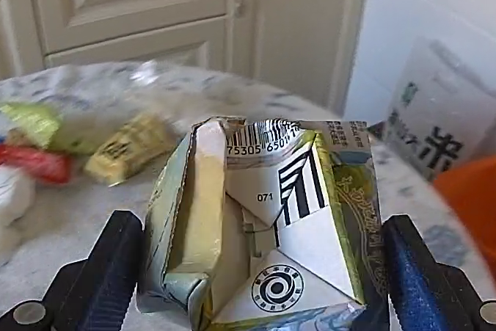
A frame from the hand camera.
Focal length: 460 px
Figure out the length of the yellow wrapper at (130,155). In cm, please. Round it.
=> It's 7cm long.
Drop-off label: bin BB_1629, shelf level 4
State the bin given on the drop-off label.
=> The bin on the drop-off label is BB_1629.
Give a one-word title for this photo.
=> Packaging
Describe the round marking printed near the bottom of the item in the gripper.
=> black concentric rings
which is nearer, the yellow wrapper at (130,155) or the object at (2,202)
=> That's the object at (2,202).
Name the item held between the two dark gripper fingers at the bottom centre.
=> a folded paper package
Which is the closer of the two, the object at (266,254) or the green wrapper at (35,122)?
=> The object at (266,254) sits closer.
